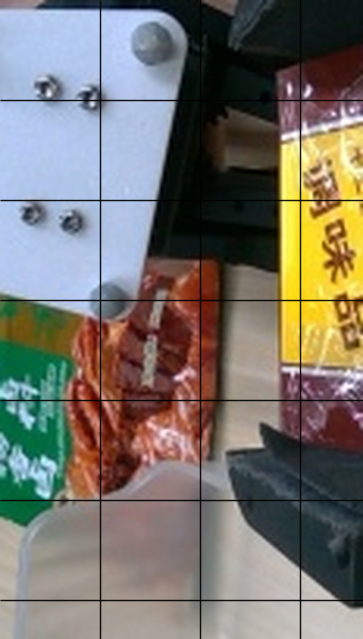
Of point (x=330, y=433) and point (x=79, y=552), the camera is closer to point (x=330, y=433).
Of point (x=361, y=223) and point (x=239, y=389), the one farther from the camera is point (x=239, y=389).
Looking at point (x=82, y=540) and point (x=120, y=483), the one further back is point (x=120, y=483).
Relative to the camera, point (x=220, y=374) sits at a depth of 28.6 centimeters.
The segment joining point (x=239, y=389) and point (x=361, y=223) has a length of 19.9 centimeters.
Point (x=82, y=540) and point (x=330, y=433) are 18.5 centimeters apart.
